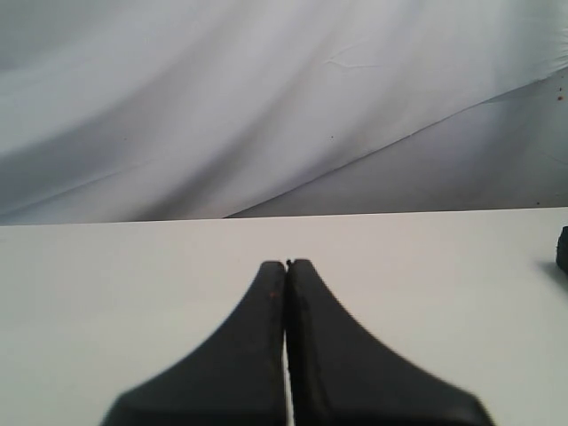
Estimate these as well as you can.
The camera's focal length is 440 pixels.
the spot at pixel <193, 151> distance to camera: 91.0 centimeters.
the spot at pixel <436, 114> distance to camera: 93.3 centimeters.
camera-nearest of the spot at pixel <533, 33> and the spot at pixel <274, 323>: The spot at pixel <274, 323>.
